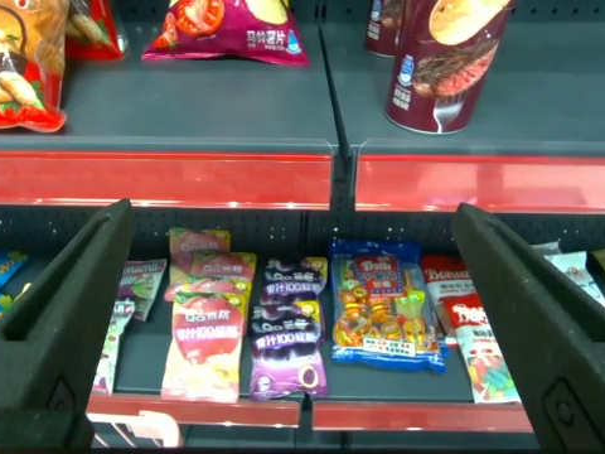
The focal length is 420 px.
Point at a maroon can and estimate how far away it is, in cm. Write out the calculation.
Location: (451, 30)
Edge pixels: (396, 51), (487, 70)
Size in pixels = √((487 − 396)² + (70 − 51)²) = 93 px
Real size ≈ 6.4 cm
Distance = focal length × real size ÷ size in pixels = 420 × 6.4 ÷ 93 = 28.9 cm
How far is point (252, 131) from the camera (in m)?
0.317
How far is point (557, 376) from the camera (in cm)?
8.4
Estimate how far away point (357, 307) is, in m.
0.646
